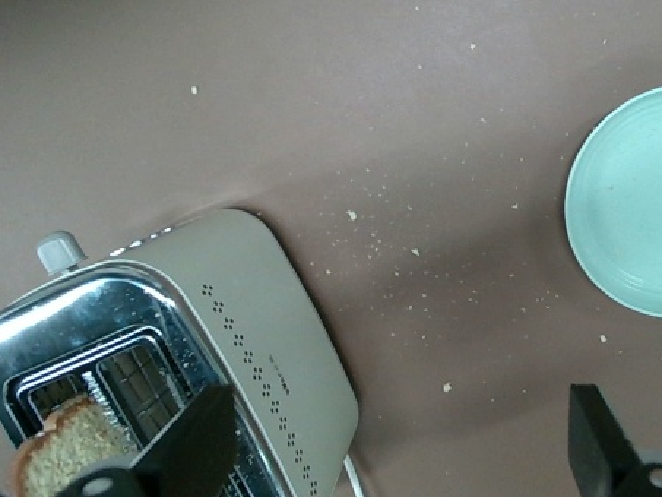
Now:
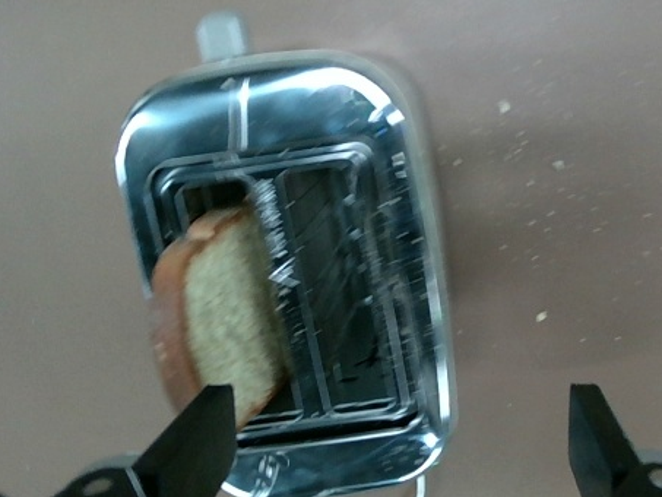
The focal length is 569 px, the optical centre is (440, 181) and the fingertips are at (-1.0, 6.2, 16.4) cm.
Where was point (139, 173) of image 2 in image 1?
out of view
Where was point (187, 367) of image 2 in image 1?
out of view
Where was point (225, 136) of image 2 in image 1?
[45, 348]
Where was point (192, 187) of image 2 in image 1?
[39, 389]
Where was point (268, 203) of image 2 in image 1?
[95, 389]
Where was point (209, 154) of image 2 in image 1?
[39, 364]
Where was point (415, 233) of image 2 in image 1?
[212, 385]
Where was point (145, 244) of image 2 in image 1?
[15, 440]
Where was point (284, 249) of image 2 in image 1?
[118, 422]
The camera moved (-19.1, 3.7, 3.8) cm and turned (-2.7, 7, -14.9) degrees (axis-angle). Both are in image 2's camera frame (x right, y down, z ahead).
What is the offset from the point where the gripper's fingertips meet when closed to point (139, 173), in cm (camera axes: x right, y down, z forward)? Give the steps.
In image 1: out of view, so can't triangulate
Estimated depth ≈ 27.9 cm
Right of the camera = (x − centre x) × depth ÷ focal length = (139 − 440) × 27.9 ÷ 569 = -14.8 cm
Down from the camera = (y − centre y) × depth ÷ focal length = (173 − 181) × 27.9 ÷ 569 = -0.4 cm
Offset = (right, down, depth) − fingertips = (-14.8, -0.4, 27.9) − (-1.0, 6.2, 16.4) = (-13.8, -6.6, 11.5) cm
Would the fingertips close on that exact spot? no
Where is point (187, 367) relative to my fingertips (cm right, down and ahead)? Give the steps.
In image 1: out of view, so can't triangulate
Estimated depth ≈ 25.7 cm
Right of the camera = (x − centre x) × depth ÷ focal length = (187 − 440) × 25.7 ÷ 569 = -11.4 cm
Down from the camera = (y − centre y) × depth ÷ focal length = (367 − 181) × 25.7 ÷ 569 = 8.4 cm
Offset = (right, down, depth) − fingertips = (-11.4, 8.4, 25.7) − (-1.0, 6.2, 16.4) = (-10.4, 2.2, 9.3) cm
Would the fingertips close on that exact spot? no
